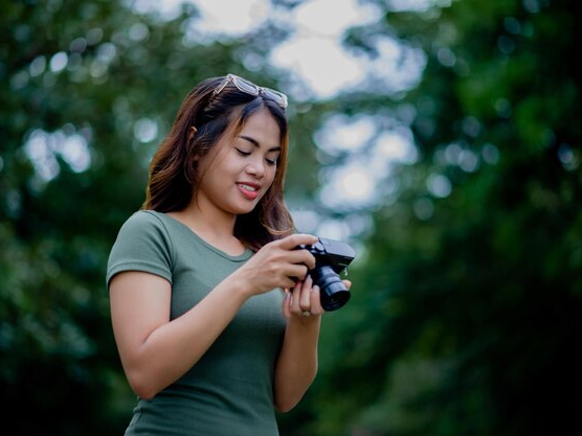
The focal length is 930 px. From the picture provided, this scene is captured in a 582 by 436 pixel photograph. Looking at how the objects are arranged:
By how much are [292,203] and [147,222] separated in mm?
16788

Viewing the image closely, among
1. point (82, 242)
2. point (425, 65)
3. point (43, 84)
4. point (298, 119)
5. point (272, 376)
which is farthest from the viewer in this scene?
point (425, 65)

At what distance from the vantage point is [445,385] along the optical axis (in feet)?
47.7

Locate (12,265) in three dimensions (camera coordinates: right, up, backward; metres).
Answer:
(-2.46, -0.42, -8.16)

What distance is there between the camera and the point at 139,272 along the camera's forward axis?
7.65ft

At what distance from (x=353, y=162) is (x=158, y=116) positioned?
8.17 metres

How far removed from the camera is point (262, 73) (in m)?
9.79

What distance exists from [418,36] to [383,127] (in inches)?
74.2

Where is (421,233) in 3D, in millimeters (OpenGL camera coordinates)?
(2267, -273, -16131)

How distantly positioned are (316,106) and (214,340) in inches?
353

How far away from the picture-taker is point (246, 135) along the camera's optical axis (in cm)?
258

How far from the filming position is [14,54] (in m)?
8.18

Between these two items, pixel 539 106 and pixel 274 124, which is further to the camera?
pixel 539 106

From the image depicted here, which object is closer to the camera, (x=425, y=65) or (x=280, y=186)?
(x=280, y=186)

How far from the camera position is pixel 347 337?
50.7ft

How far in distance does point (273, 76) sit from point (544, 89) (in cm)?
307

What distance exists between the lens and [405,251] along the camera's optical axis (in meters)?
15.7

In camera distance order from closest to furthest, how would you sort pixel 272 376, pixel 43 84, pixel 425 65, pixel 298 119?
pixel 272 376
pixel 43 84
pixel 298 119
pixel 425 65

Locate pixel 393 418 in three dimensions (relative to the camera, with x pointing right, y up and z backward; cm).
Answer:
(238, -468, -2158)

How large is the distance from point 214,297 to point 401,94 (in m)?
14.0

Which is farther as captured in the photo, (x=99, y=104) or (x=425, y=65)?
(x=425, y=65)

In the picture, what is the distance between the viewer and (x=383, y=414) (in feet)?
75.2

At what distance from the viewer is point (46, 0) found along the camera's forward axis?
818cm
